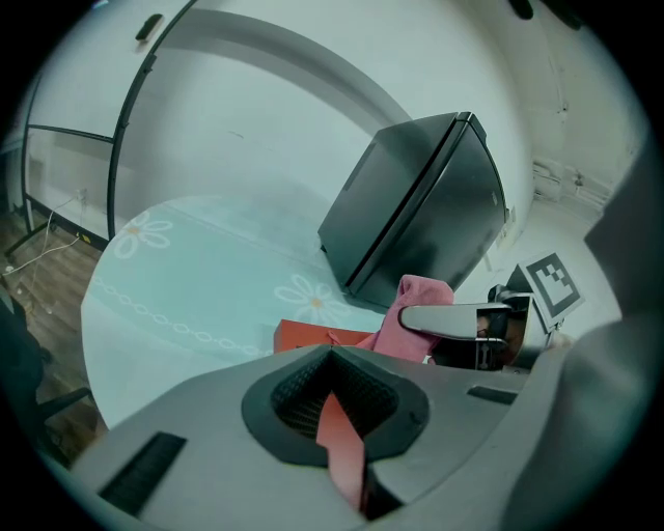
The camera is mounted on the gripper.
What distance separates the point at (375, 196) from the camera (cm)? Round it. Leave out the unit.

35

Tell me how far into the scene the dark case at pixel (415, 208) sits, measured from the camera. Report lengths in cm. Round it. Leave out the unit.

25

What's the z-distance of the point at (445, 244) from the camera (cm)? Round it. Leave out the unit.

30

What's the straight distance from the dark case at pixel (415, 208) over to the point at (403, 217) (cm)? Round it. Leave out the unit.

3

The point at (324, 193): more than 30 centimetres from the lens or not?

yes

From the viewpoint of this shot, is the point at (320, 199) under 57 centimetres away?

no

